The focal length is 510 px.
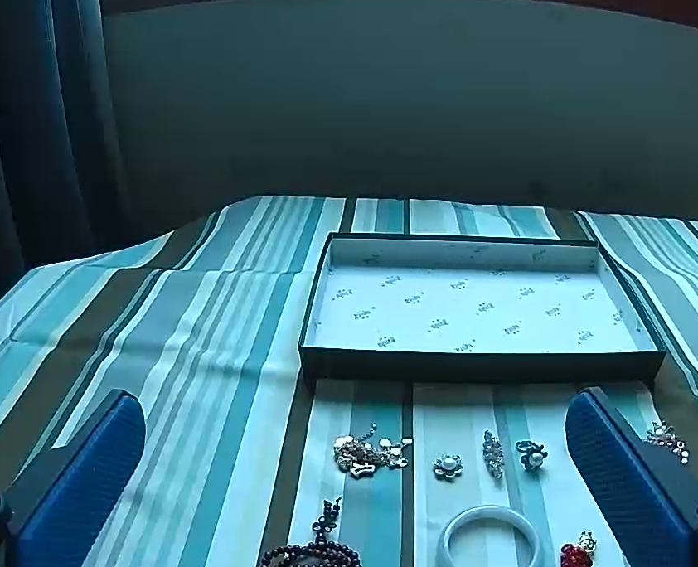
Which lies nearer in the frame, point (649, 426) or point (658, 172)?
point (649, 426)

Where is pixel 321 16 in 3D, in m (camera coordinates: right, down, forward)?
(-0.053, -0.491, 0.851)

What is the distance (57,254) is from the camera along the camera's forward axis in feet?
2.904

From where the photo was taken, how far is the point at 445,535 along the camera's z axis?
0.299 metres

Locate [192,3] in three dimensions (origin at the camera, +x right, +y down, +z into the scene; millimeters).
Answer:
(-306, -537, 847)

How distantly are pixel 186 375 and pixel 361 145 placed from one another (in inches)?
26.35

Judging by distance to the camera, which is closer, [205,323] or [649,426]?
[649,426]

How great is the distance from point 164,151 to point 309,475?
86.9cm

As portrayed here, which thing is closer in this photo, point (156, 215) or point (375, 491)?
point (375, 491)

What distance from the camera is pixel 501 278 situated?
571 millimetres

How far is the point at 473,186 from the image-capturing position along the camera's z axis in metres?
1.008

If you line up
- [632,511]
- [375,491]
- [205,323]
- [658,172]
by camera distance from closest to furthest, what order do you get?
[632,511] → [375,491] → [205,323] → [658,172]

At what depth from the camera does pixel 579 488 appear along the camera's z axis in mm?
328

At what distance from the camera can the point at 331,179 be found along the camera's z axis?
102.7 centimetres

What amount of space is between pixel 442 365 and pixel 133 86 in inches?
34.90

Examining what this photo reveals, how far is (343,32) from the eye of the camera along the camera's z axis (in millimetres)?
864

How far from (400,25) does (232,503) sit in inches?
32.75

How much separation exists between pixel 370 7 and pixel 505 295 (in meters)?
0.608

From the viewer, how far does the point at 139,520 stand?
31.2cm

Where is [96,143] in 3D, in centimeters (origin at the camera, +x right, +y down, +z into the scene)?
(-51.0, -27.5, 91.0)

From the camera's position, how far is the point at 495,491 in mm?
336

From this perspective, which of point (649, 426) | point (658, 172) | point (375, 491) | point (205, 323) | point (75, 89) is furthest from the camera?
point (658, 172)

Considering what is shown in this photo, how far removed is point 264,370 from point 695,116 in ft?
3.321
